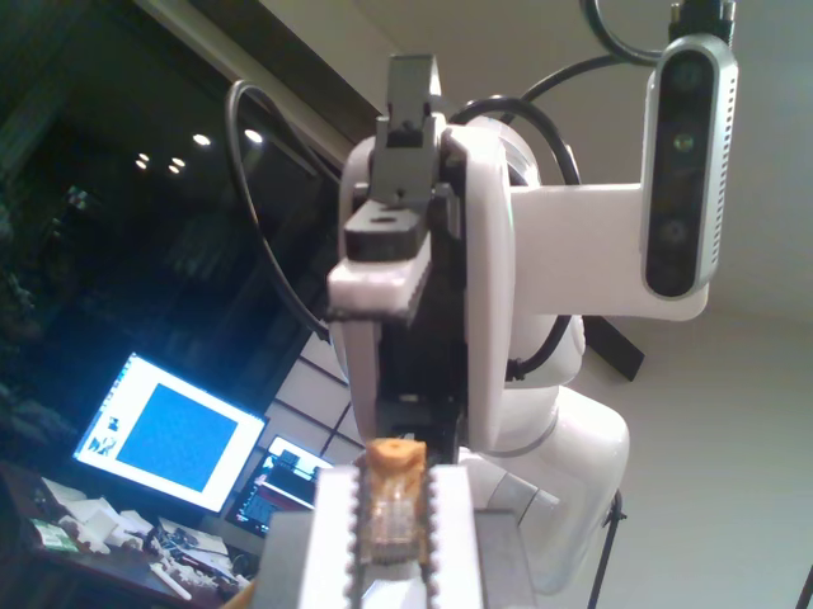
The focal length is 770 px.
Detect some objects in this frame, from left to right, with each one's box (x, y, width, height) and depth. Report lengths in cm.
computer monitor: [74, 353, 191, 158], 205.5 cm
computer monitor: [227, 436, 106, 99], 251.7 cm

